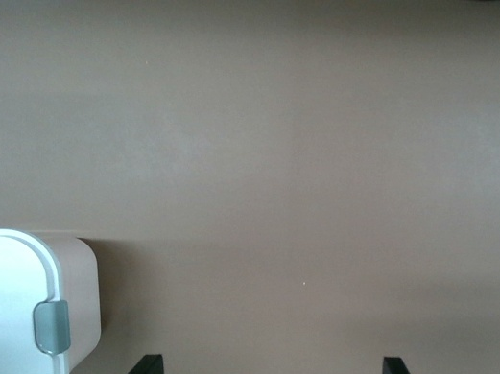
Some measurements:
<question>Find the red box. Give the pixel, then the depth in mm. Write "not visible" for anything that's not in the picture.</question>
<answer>not visible</answer>
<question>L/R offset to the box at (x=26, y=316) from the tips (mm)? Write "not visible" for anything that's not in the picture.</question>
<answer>320mm left</answer>
